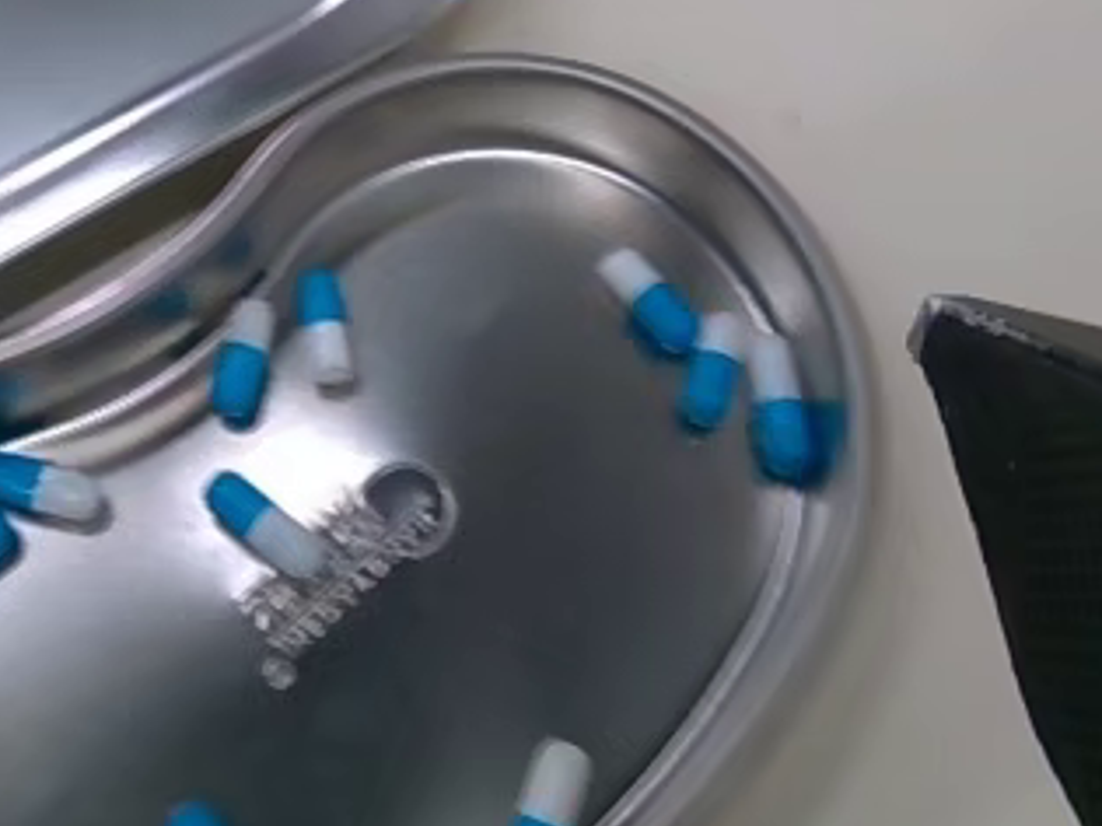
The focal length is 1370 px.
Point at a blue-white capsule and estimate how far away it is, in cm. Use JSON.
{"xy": [239, 365], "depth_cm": 22.1}
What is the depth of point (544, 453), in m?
0.217
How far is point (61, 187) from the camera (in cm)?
21.9
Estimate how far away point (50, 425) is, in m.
0.220
